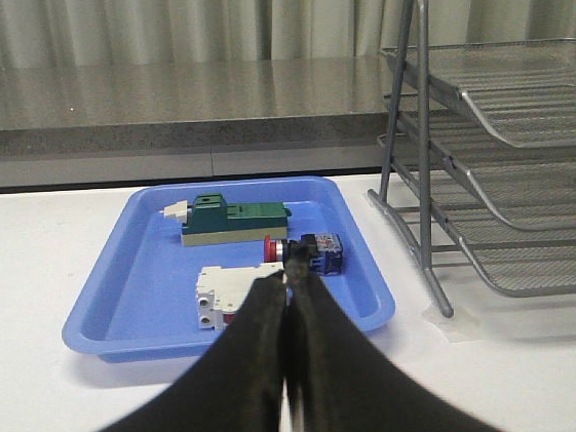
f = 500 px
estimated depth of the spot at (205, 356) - 8.6 cm.
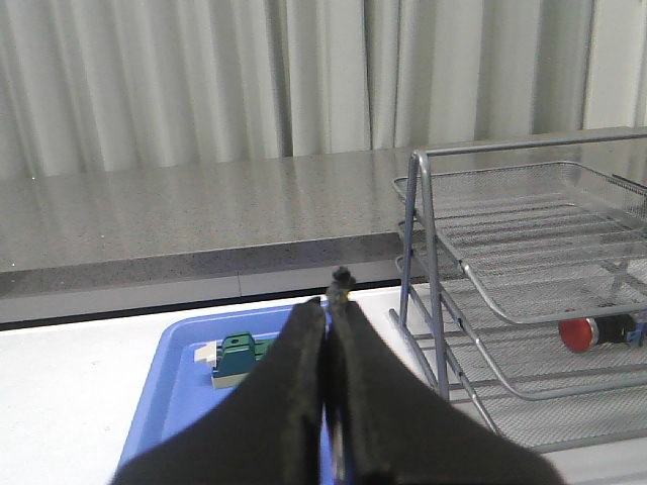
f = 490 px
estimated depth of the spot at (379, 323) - 69.6 cm.
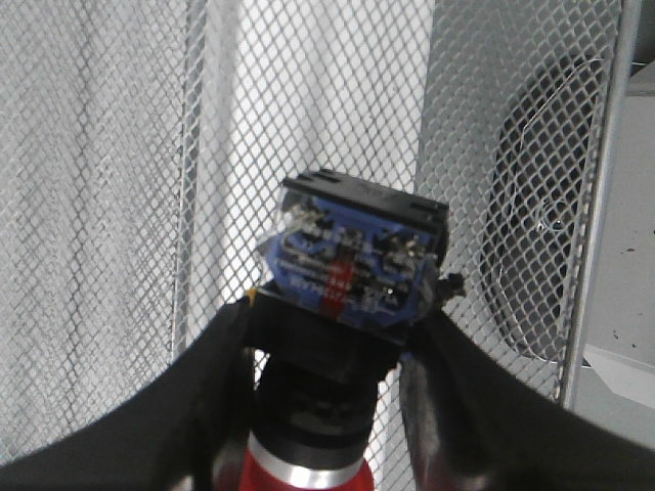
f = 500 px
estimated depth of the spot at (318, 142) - 23.6 cm.
